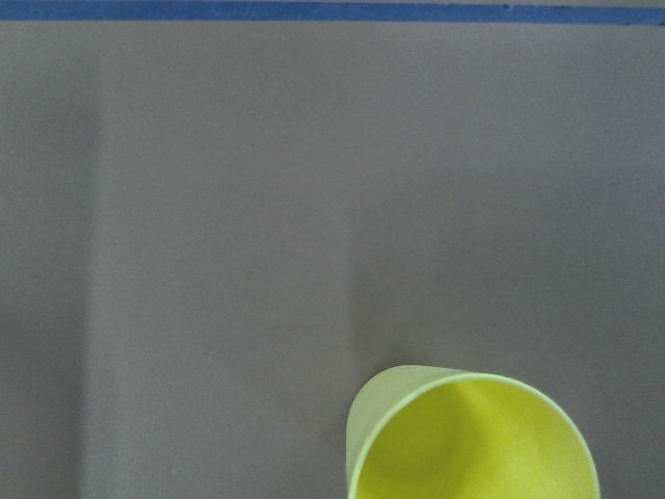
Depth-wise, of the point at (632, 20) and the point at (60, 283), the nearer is the point at (60, 283).
